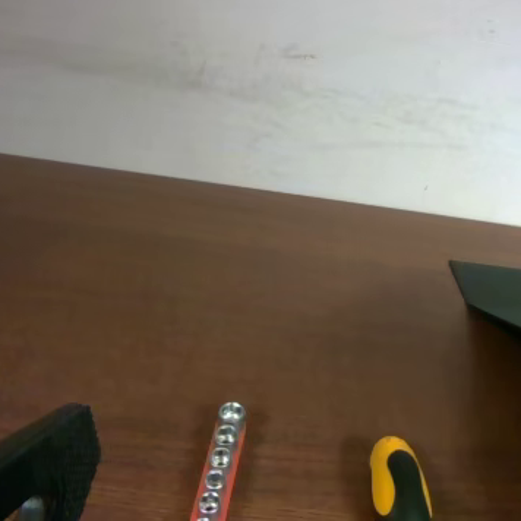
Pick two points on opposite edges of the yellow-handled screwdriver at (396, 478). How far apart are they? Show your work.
Real span ≈ 2.7 cm
Endpoints: (373, 480), (424, 477)
Apparent span = √((424 - 373)² + (480 - 477)²) = 51 px
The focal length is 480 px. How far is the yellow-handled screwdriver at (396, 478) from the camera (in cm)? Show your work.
Distance = focal length · real span / apparent span = 480 · 2.7 / 51 = 25.4 cm
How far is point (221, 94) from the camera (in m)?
0.568
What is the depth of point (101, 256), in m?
0.434
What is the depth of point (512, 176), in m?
0.617
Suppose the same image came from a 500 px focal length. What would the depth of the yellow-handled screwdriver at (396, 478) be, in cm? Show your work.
Distance = focal length · real span / apparent span = 500 · 2.7 / 51 = 26.5 cm
